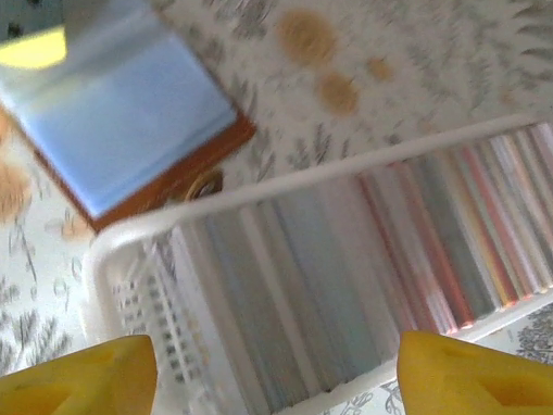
Question: Shifting the gripper to the camera's left: is that moving closer to the cards at [389, 258]?
A) yes
B) no
Answer: B

Question: If the gripper moved right, as seen from its wrist camera, would that carry it toward the cards at [389, 258]?
A) yes
B) no
Answer: A

Question: If this photo were rotated 90 degrees clockwise, would the open holder at [117, 116] end up nearer the top or bottom?
A) bottom
B) top
Answer: B

Question: To keep the part of the open holder at [117, 116] in view, which half of the photo should you cover, the right or left?
A) left
B) right
Answer: B

